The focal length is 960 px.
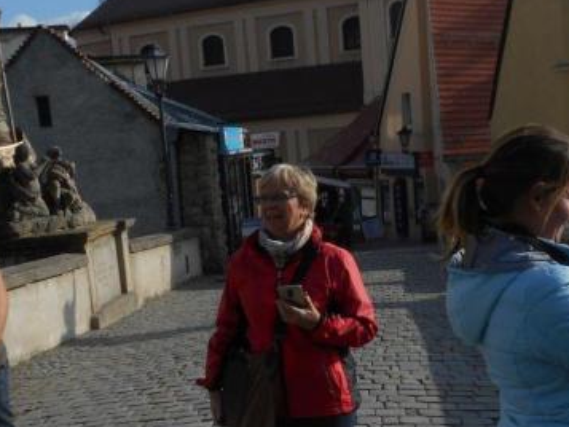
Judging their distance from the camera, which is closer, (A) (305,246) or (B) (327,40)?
(A) (305,246)

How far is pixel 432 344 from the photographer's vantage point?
9.48 meters

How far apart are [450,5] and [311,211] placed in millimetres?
27508

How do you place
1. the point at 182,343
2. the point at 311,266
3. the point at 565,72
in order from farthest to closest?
the point at 565,72
the point at 182,343
the point at 311,266

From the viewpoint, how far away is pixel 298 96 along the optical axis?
188ft

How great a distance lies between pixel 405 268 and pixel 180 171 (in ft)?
28.5

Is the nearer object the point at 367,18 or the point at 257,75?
the point at 367,18

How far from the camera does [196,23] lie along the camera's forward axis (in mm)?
63193

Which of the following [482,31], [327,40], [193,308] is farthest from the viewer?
[327,40]

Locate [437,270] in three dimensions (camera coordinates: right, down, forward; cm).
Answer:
(278, 102, 1732)

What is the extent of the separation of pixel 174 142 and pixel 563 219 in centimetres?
2274

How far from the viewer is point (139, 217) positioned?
976 inches

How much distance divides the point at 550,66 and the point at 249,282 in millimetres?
22177

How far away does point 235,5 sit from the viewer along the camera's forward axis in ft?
202

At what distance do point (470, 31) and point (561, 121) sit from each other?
22.3 feet

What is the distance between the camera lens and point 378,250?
25187 millimetres

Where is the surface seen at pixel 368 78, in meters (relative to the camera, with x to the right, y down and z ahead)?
(4.43, -6.97, 50.41)

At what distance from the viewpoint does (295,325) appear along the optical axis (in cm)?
347

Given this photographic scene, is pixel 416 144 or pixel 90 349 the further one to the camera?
pixel 416 144

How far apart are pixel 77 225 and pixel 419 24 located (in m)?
20.3

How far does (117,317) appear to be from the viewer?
44.5 ft

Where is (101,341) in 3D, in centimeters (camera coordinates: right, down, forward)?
(-216, 153, 1164)

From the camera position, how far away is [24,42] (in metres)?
25.6
